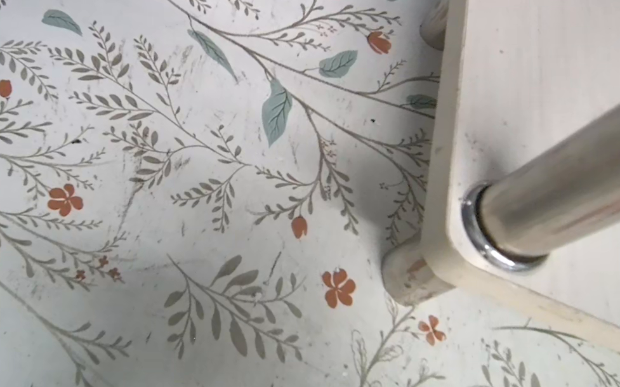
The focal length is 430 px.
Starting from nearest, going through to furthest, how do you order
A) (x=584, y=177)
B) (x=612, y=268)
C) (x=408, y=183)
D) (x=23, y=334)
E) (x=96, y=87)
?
(x=584, y=177), (x=23, y=334), (x=612, y=268), (x=96, y=87), (x=408, y=183)

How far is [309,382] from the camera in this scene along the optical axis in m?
0.180

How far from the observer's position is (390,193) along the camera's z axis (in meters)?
0.232

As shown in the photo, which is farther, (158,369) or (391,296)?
(391,296)

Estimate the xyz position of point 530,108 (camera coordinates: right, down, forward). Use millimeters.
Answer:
(84, -32, 189)

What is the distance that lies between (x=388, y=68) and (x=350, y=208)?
9.4 cm

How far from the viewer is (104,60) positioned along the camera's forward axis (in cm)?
20.5

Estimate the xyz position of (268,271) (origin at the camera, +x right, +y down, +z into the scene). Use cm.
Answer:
(-2.0, 3.3, 19.2)

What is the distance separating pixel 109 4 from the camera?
0.220 meters

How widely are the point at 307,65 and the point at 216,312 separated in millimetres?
142

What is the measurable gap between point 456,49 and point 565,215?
0.292ft

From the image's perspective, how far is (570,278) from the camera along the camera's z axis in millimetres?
160

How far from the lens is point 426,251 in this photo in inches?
6.26

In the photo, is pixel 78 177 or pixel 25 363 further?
pixel 78 177

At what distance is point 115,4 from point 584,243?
0.237 metres

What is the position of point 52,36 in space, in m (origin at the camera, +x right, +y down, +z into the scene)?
(-0.134, -0.077, 0.201)

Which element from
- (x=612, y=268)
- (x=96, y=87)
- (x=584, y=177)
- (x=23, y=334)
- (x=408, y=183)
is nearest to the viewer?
(x=584, y=177)

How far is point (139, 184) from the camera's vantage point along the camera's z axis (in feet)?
0.612

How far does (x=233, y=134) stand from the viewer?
0.215 metres

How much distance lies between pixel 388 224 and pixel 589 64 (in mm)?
107

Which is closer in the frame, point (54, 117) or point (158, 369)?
point (158, 369)

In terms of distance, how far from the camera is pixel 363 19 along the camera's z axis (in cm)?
27.9

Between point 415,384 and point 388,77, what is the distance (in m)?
0.156
